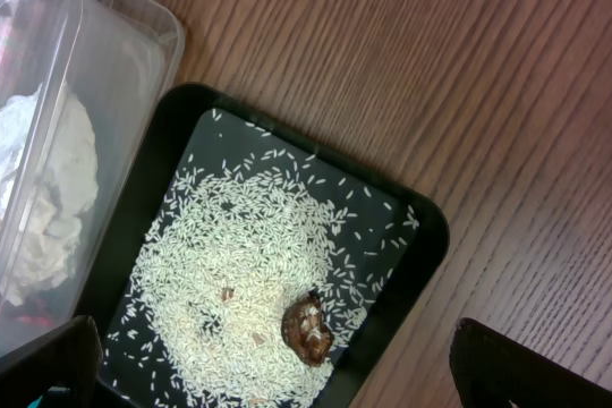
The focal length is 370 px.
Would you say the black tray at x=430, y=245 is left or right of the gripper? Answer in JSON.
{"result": "right"}
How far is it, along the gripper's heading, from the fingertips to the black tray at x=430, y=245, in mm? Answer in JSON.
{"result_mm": 123}
